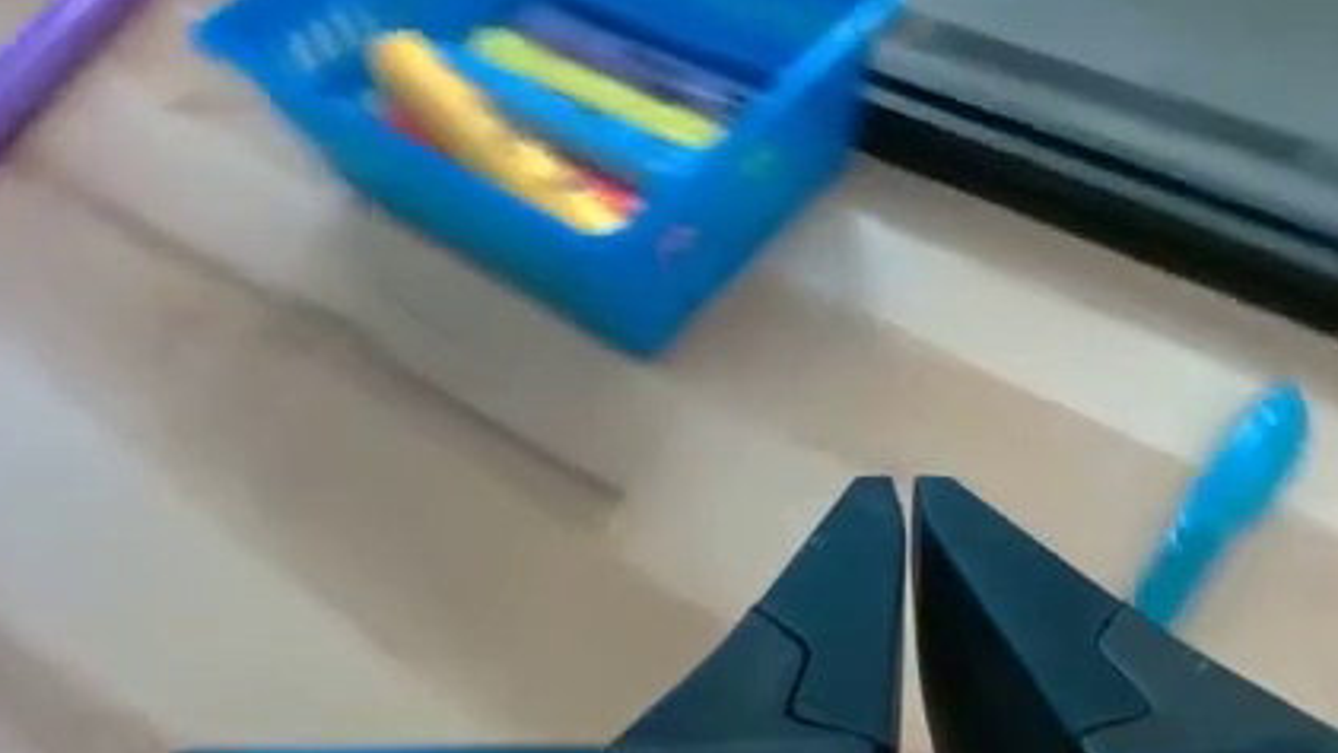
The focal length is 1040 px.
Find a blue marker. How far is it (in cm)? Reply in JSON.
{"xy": [1256, 455], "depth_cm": 23.5}
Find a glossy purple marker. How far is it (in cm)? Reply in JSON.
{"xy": [7, 90], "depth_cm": 33.2}
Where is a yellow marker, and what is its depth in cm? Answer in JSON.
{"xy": [500, 46], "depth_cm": 32.1}
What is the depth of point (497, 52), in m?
0.32
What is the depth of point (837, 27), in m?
0.28
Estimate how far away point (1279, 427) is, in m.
0.24
